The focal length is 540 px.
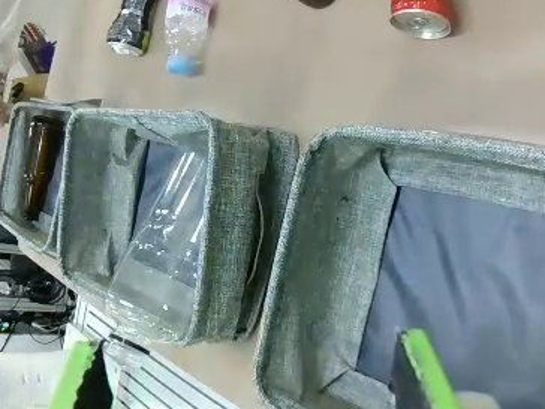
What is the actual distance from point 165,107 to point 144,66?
0.329 ft

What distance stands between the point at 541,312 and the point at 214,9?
20.64 inches

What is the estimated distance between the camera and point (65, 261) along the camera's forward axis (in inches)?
26.30

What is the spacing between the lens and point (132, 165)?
707 millimetres

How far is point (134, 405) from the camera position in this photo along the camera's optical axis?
911mm

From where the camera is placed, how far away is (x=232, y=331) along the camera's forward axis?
52.5cm

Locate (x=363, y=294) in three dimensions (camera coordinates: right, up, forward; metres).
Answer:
(0.076, -0.075, 0.446)

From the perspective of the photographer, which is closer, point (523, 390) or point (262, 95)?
point (523, 390)

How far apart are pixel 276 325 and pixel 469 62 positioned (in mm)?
265

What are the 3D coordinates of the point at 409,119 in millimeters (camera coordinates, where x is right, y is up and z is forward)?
(118, 73, 450)

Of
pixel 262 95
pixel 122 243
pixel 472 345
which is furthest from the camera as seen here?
pixel 122 243

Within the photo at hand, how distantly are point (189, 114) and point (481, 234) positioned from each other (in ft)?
0.895

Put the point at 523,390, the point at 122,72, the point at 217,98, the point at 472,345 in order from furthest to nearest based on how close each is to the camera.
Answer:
the point at 122,72 > the point at 217,98 > the point at 472,345 > the point at 523,390

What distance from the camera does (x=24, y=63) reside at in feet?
7.808

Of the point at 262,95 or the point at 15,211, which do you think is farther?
the point at 15,211

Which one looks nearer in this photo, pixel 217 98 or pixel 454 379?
pixel 454 379

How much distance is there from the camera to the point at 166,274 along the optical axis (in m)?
0.639

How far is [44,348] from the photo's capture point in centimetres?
244.7

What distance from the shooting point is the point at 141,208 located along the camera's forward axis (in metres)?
0.699

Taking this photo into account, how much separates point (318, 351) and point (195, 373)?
0.683 feet

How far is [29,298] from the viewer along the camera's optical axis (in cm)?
239.6

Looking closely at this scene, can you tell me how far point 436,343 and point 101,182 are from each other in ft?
1.602

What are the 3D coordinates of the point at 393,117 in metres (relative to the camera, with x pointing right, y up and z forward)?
(0.106, 0.076, 0.462)
